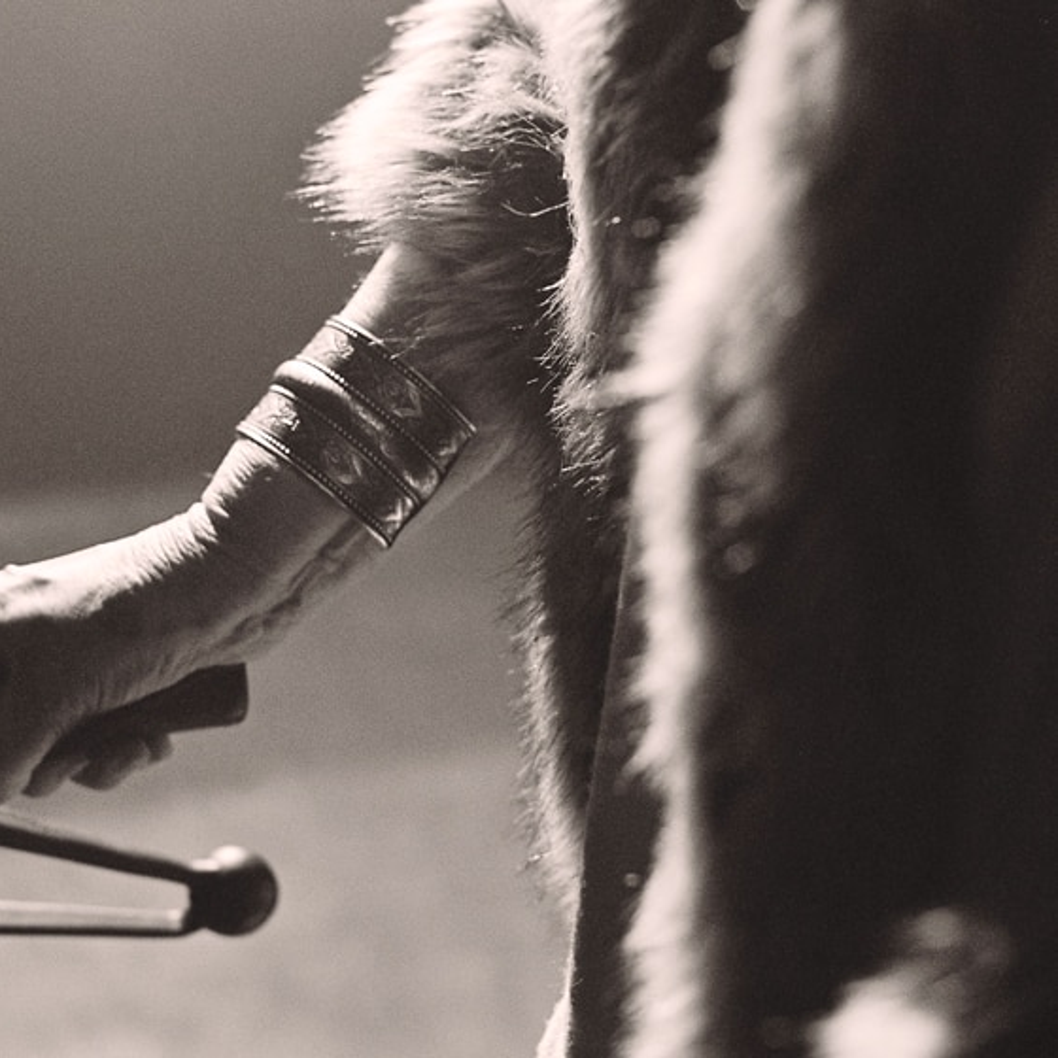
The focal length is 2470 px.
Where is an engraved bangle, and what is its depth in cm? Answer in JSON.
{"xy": [359, 427], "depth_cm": 80.4}
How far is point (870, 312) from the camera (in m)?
0.573
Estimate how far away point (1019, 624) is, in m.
0.566
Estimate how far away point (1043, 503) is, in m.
0.558
